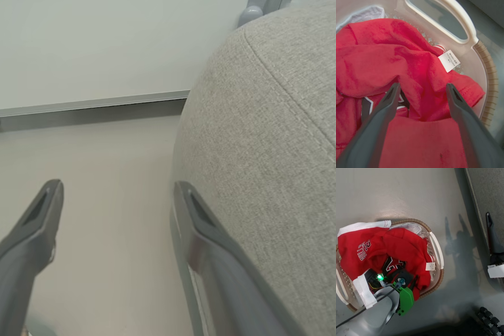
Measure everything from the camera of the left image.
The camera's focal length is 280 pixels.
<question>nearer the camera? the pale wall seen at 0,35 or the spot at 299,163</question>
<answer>The spot at 299,163.</answer>
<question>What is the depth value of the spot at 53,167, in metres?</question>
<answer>0.549 metres.</answer>
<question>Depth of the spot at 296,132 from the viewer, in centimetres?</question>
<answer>17.5 centimetres.</answer>
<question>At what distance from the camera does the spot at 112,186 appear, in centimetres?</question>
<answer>52.8 centimetres.</answer>
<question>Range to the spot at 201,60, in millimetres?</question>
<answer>562 millimetres.</answer>
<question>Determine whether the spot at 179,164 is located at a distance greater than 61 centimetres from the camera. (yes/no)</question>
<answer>No.</answer>
